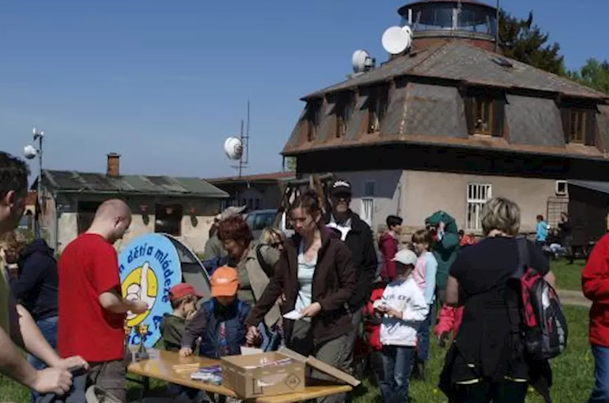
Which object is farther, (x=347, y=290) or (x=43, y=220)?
(x=43, y=220)

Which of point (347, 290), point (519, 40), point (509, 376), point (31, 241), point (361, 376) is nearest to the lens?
point (509, 376)

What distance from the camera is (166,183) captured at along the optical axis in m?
44.4

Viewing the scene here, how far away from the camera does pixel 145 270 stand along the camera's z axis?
901 centimetres

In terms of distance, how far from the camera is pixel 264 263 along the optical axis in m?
7.88

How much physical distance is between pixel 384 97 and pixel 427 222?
882 inches

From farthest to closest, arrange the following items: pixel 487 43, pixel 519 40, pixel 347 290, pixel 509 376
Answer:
1. pixel 519 40
2. pixel 487 43
3. pixel 347 290
4. pixel 509 376

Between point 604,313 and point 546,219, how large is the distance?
2978 centimetres

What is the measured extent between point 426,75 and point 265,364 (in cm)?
2819

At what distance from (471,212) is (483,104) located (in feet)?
14.7

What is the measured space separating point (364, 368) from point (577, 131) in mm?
29041

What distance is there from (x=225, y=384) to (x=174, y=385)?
2.40 m

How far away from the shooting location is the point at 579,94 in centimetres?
3521

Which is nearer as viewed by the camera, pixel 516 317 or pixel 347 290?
pixel 516 317

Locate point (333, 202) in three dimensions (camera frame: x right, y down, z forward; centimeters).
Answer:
(30, 1, 864)

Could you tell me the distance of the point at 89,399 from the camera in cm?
422

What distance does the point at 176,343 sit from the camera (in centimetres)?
833

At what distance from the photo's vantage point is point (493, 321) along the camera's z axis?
5.50 metres

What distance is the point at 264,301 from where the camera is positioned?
273 inches

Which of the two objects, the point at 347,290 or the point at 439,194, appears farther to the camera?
the point at 439,194

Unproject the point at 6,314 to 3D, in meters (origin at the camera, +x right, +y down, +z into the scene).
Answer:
(-1.44, 0.55, 4.16)

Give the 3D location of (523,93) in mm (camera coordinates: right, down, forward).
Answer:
(9124, -4516, 34571)

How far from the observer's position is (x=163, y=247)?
29.3 feet
